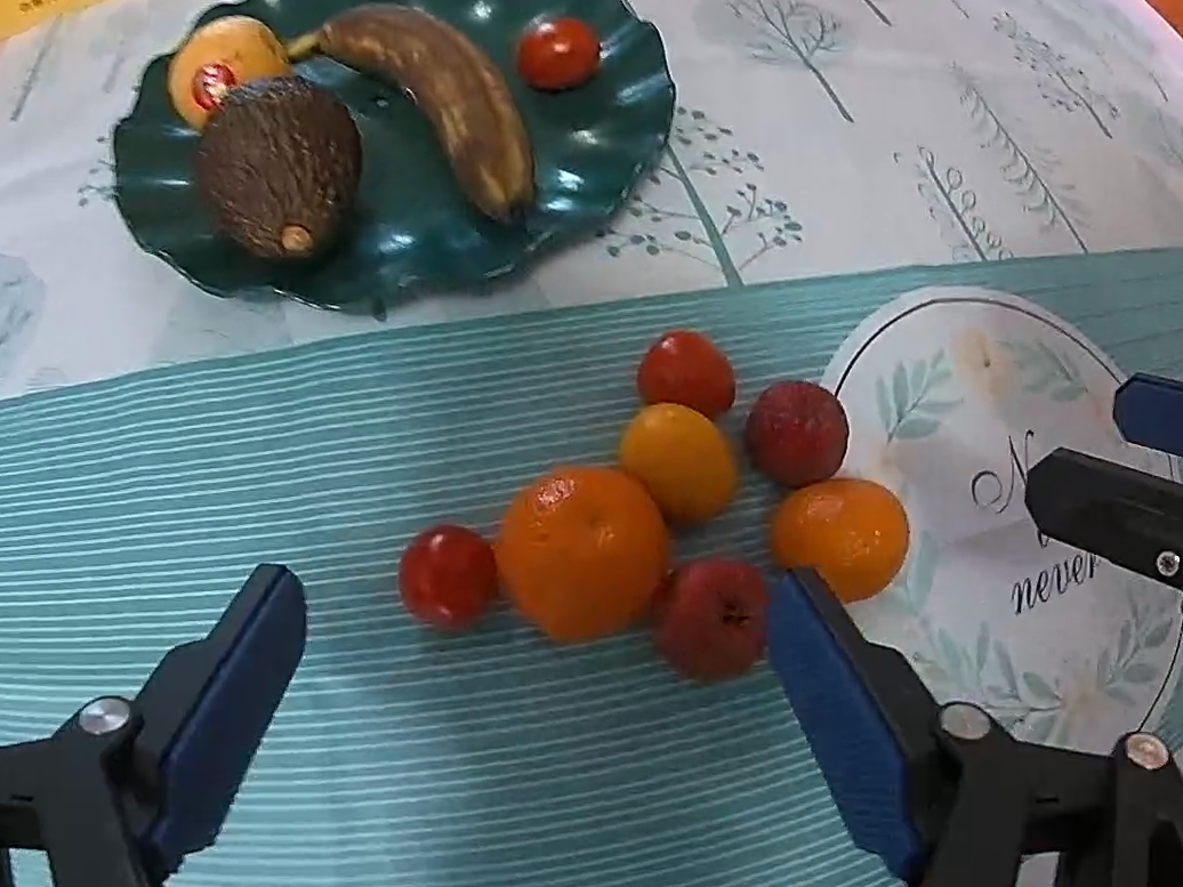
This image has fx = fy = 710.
By true physical size, the smaller of the tomato at <445, 567> and the avocado is the tomato.
In this photo, the way the larger orange at <585, 547> must go, left or right, to reach the avocado is left.
If the larger orange at <585, 547> were picked up and set down at the banana, it would have traveled across the image to the left.
